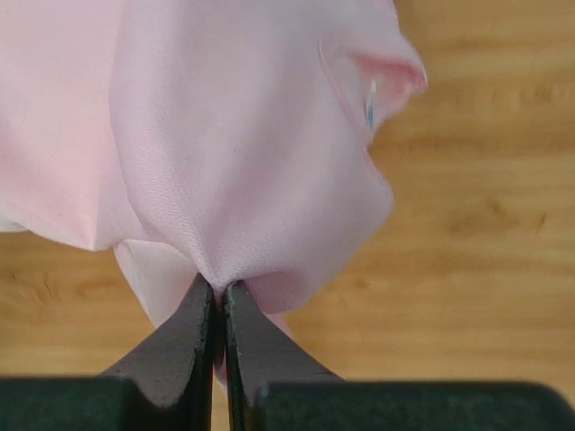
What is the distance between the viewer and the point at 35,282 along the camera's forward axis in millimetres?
546

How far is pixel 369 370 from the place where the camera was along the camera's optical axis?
0.48 metres

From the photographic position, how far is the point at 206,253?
0.13m

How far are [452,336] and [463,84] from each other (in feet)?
0.83

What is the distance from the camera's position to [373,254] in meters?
0.51

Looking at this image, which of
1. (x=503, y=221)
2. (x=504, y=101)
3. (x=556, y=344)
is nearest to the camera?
(x=556, y=344)

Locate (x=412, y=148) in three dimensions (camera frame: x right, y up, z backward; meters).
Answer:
(0.122, 0.068, -0.542)

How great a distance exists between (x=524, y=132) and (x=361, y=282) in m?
0.21

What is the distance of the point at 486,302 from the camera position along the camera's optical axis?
491 millimetres

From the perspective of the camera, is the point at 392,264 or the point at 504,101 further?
the point at 504,101

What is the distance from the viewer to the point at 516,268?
497mm

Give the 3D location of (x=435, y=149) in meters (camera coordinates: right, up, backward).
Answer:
(0.144, 0.065, -0.538)

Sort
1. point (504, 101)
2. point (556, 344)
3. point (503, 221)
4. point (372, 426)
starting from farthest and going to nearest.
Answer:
1. point (504, 101)
2. point (503, 221)
3. point (556, 344)
4. point (372, 426)

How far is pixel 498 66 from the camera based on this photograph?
1.828ft

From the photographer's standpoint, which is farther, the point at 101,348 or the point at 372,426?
the point at 101,348

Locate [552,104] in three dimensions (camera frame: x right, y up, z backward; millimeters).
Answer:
(255, 108, -538)

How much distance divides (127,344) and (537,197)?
0.42 metres

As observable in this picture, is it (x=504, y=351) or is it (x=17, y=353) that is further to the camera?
(x=17, y=353)

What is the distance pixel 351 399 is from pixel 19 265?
0.60 m

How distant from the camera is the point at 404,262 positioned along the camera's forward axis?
50.9 centimetres

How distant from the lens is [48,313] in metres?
0.53

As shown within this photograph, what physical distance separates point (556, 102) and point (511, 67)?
0.06 meters

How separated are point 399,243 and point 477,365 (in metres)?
0.12
